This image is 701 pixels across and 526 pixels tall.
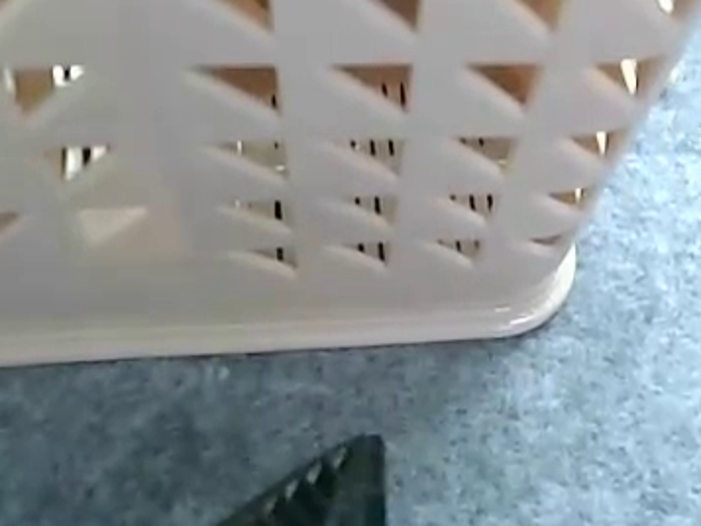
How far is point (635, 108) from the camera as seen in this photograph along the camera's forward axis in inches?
4.95

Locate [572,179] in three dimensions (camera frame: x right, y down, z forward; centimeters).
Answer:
(3.6, -1.4, 14.1)

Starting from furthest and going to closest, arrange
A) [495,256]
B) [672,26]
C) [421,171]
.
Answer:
[495,256], [421,171], [672,26]

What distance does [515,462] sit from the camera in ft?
0.561

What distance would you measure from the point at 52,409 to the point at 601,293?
0.113 meters

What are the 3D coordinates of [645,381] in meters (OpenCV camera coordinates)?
(0.061, 0.025, 0.178)

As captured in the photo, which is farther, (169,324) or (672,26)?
(169,324)

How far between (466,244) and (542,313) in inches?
1.31

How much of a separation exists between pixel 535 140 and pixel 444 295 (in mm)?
52

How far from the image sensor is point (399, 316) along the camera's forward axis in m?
0.182

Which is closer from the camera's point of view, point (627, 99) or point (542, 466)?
point (627, 99)

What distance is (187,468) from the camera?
17.1cm

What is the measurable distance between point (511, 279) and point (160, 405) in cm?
7.3

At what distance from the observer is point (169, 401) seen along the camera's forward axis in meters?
0.176

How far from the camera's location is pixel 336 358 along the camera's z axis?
0.181 metres

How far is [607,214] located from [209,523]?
10.6 centimetres

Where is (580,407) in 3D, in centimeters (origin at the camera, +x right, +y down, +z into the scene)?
(4.7, 2.9, 17.6)

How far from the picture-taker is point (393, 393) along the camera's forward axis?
0.177 meters

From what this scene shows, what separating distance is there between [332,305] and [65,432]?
55 millimetres

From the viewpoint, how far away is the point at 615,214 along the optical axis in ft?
0.640

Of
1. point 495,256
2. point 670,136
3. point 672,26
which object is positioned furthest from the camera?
point 670,136

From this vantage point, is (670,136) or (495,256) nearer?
(495,256)

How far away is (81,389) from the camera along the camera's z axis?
0.582ft
